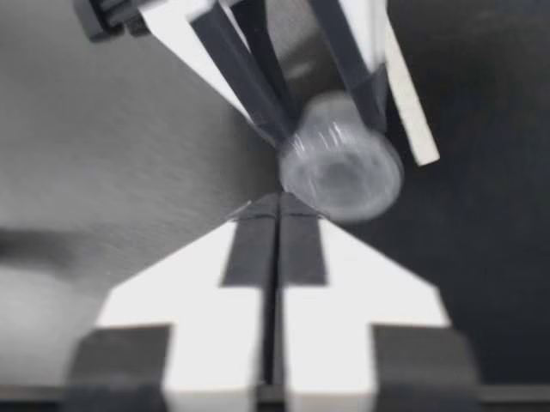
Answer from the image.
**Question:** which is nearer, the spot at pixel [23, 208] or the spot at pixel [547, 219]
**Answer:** the spot at pixel [547, 219]

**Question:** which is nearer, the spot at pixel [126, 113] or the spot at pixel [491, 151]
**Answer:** the spot at pixel [491, 151]

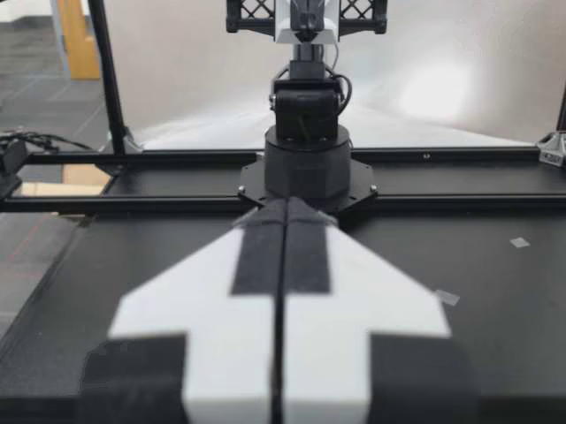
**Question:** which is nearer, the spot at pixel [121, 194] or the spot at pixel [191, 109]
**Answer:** the spot at pixel [121, 194]

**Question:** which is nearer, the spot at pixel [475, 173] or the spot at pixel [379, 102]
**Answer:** the spot at pixel [475, 173]

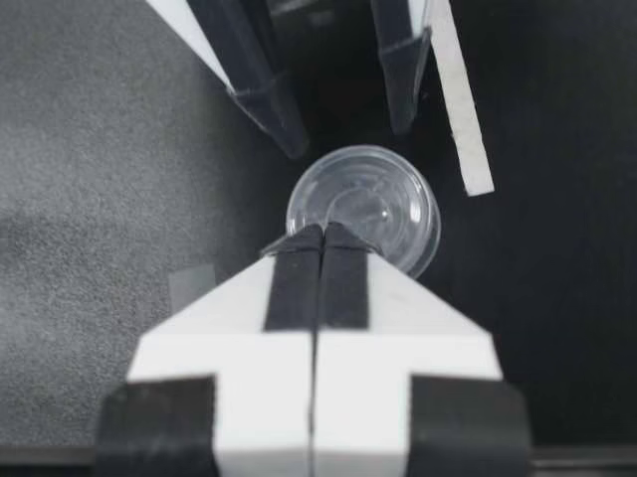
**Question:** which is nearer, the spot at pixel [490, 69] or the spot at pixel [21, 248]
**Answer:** the spot at pixel [490, 69]

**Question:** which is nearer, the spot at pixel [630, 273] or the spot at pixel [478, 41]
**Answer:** the spot at pixel [630, 273]

